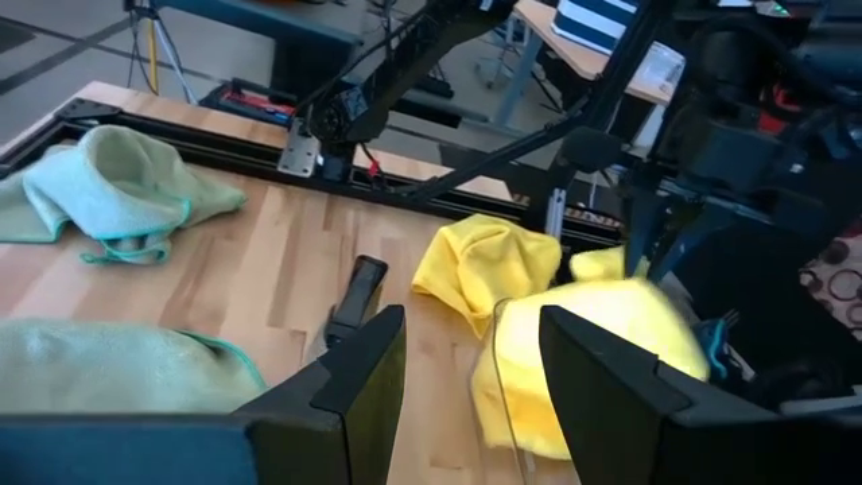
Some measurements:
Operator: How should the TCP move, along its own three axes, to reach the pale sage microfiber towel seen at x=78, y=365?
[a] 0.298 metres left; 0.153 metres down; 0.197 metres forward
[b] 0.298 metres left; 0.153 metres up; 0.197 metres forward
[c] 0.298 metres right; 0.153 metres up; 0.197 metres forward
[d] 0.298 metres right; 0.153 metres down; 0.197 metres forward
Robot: a
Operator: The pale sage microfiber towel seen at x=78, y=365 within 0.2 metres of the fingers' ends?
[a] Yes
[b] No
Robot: b
